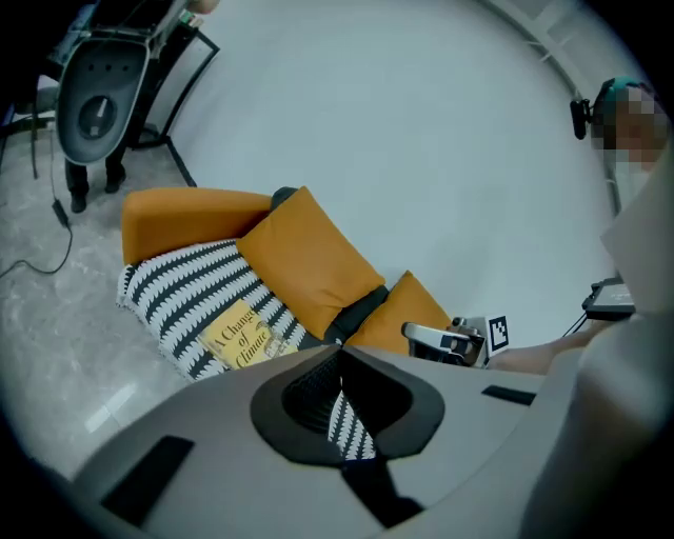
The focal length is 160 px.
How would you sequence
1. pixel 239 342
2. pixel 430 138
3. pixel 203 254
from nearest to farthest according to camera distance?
pixel 239 342, pixel 203 254, pixel 430 138

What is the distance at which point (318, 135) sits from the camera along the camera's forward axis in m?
0.631

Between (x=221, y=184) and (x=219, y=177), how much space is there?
0.057 metres

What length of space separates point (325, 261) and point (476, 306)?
83.6 centimetres

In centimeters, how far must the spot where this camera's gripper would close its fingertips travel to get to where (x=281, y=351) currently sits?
39.3

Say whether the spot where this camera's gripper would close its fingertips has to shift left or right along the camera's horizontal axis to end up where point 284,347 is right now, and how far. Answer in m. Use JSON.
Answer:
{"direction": "left", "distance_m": 0.166}

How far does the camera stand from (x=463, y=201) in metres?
0.578

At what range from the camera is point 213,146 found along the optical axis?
0.739m

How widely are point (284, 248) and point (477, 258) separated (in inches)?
34.39

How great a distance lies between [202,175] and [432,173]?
1.393 metres

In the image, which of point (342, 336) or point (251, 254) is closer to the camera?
point (251, 254)

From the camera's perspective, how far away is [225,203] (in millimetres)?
431

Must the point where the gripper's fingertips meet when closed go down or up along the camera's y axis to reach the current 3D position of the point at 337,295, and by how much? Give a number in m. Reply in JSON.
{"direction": "down", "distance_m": 0.039}

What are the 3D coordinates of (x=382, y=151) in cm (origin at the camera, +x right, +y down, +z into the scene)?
(19.8, -52.7, 59.8)

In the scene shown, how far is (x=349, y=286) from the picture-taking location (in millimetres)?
572

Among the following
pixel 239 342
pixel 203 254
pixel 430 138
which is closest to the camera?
pixel 239 342

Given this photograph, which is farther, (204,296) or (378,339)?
(378,339)

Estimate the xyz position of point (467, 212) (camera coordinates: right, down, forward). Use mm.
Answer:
(589, -262, 588)

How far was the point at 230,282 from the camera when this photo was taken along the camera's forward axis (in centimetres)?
44.5

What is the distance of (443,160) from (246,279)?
938mm

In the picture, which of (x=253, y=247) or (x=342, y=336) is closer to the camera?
(x=253, y=247)

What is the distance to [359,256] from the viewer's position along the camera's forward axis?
607 millimetres

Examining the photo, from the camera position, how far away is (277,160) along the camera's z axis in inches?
27.82

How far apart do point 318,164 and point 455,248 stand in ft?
2.503

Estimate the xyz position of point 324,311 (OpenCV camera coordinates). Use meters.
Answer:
(-0.046, 0.146, 0.542)

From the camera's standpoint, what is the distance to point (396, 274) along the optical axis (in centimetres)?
74.9

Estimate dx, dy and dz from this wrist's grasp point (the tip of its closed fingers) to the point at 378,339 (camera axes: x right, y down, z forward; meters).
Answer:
(0.153, 0.227, 0.483)
